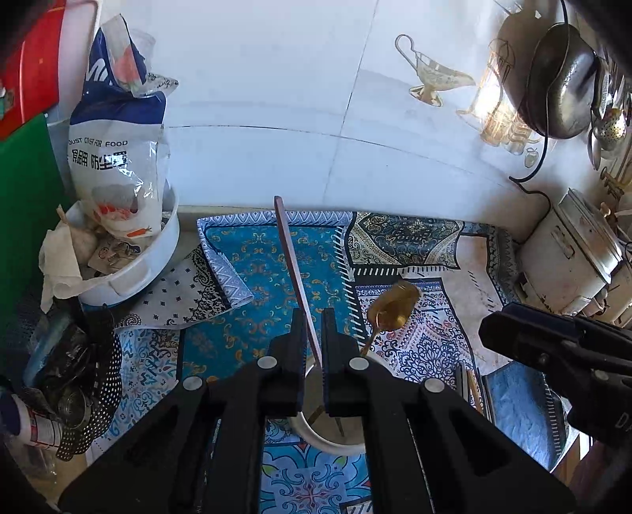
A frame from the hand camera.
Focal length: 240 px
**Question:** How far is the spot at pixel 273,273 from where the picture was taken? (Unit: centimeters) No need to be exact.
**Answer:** around 33 cm

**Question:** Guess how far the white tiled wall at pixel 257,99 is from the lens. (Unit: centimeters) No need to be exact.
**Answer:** around 23 cm

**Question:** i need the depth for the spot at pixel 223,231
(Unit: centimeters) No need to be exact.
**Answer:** around 34 cm

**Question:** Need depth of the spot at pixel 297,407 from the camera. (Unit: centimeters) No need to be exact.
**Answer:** around 6 cm

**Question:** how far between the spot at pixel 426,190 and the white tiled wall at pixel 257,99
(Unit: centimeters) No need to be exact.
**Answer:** around 29 cm

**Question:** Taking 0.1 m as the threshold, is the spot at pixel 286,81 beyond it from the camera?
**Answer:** yes

